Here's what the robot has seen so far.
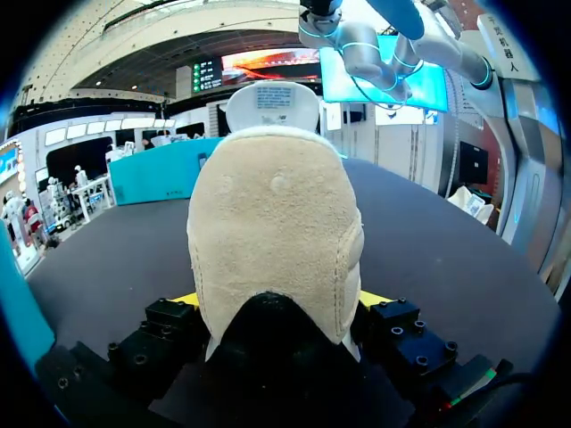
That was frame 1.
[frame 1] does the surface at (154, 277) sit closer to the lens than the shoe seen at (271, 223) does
no

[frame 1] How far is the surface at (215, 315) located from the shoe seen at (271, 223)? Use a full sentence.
Taking depth into account, the surface at (215, 315) and the shoe seen at (271, 223) are 0.041 m apart.

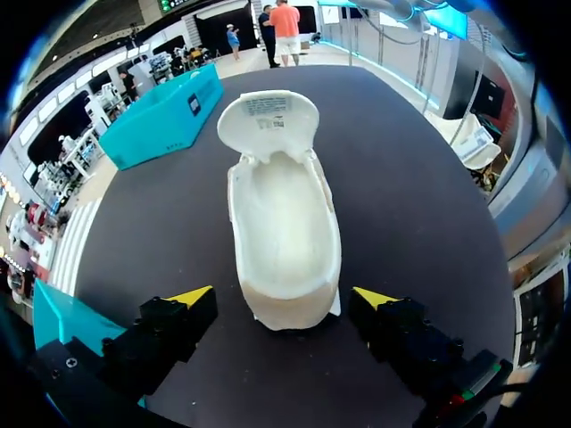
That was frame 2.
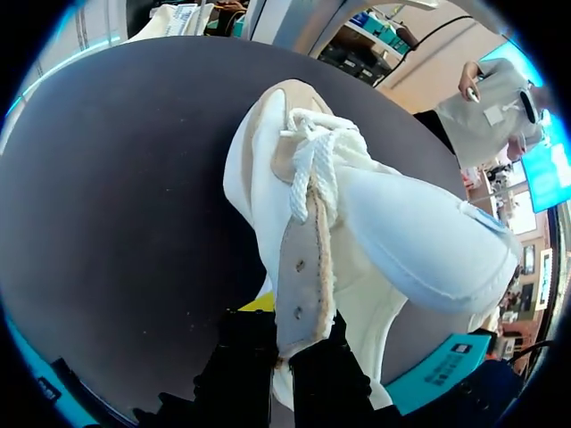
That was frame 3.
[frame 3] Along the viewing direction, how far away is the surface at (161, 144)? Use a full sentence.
The picture puts the surface at (161, 144) at a depth of 0.165 m.

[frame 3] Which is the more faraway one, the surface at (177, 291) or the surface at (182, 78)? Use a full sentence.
Seen from the camera, of the surface at (177, 291) and the surface at (182, 78) the further one is the surface at (182, 78).

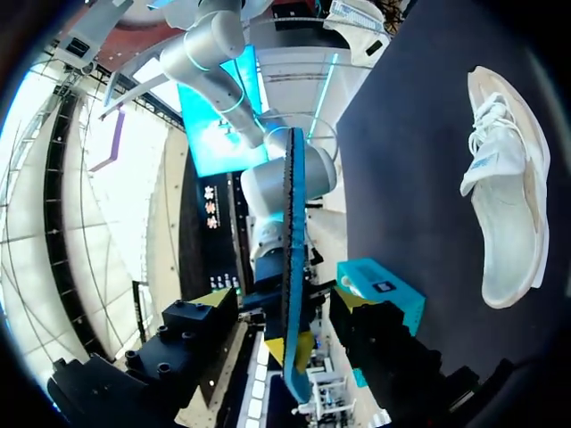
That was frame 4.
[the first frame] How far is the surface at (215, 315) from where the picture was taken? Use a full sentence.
The surface at (215, 315) has a depth from the camera of 0.060 m.

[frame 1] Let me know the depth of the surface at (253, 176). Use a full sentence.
From where the picture was taken, the surface at (253, 176) is about 0.058 m away.

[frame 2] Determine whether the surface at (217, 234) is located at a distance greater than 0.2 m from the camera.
yes

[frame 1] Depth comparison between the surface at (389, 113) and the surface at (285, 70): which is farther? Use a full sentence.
Of the surface at (389, 113) and the surface at (285, 70), the one farther from the camera is the surface at (285, 70).

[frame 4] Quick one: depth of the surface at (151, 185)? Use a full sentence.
The surface at (151, 185) lies at roughly 4.528 m from the camera.

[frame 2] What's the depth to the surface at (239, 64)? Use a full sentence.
The depth of the surface at (239, 64) is 3.684 m.

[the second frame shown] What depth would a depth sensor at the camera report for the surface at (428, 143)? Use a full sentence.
In camera coordinates, the surface at (428, 143) has a depth of 0.316 m.

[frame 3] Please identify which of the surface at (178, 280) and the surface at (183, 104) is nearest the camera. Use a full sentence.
The surface at (178, 280) and the surface at (183, 104) differ in depth, and the closer of them is the surface at (178, 280).

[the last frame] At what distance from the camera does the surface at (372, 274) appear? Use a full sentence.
The surface at (372, 274) lies at roughly 0.520 m from the camera.

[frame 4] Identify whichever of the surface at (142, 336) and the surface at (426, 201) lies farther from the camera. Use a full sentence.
Ranking the surface at (142, 336) and the surface at (426, 201) by depth, the farther comes out as the surface at (142, 336).

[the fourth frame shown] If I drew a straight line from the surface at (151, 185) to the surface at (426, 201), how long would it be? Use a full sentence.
Taking depth into account, the surface at (151, 185) and the surface at (426, 201) are 6.028 m apart.

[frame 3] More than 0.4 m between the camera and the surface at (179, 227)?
no

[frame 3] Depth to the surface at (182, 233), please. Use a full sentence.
The camera is separated from the surface at (182, 233) by 0.157 m.

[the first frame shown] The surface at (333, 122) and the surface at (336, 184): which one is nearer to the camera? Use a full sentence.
Between the surface at (333, 122) and the surface at (336, 184), the one closer to the camera is the surface at (336, 184).

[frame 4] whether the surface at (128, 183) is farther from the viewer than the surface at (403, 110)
yes

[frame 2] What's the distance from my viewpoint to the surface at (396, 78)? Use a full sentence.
In camera coordinates, the surface at (396, 78) has a depth of 2.684 m.

